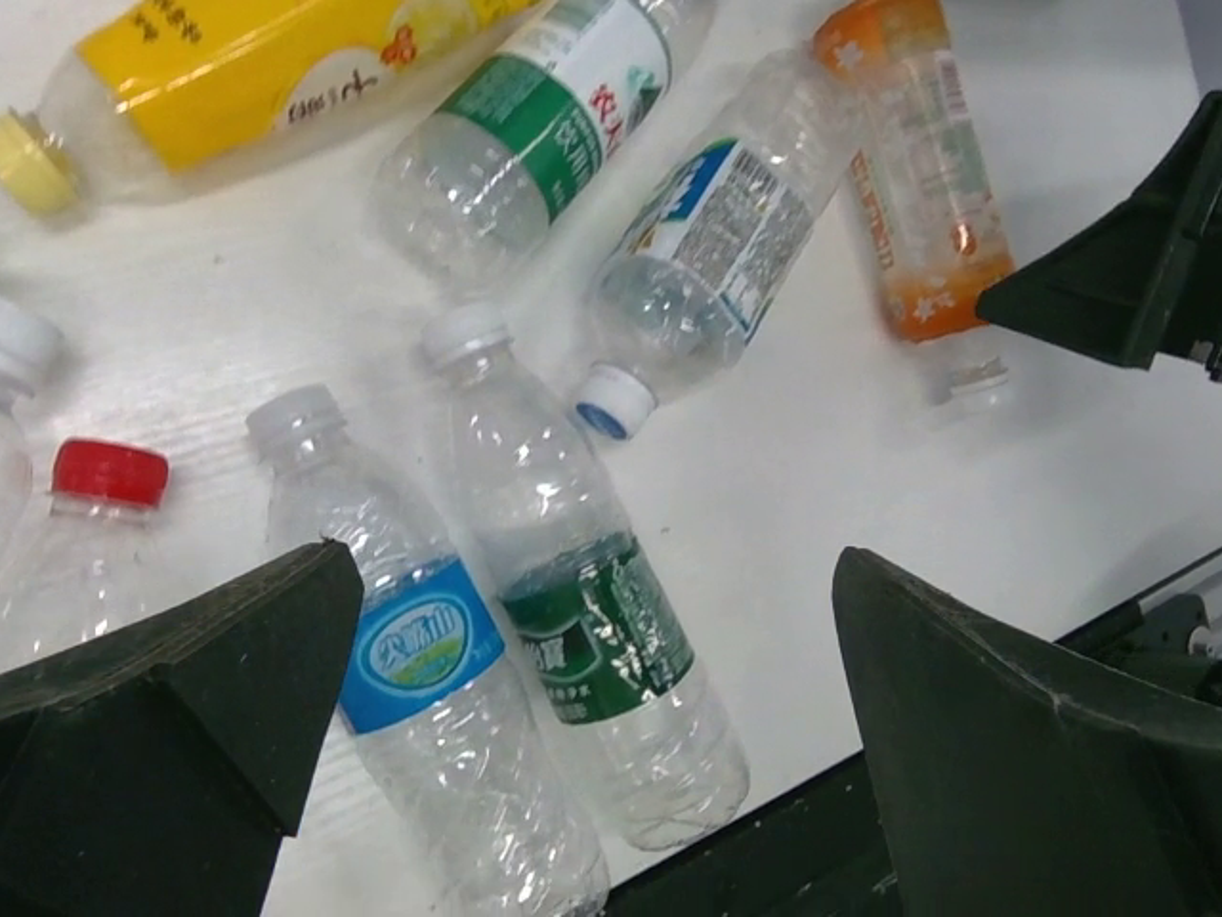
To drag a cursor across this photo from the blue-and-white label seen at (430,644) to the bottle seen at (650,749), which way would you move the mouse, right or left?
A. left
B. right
B. right
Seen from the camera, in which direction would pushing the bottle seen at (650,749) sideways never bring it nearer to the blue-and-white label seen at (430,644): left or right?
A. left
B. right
B. right
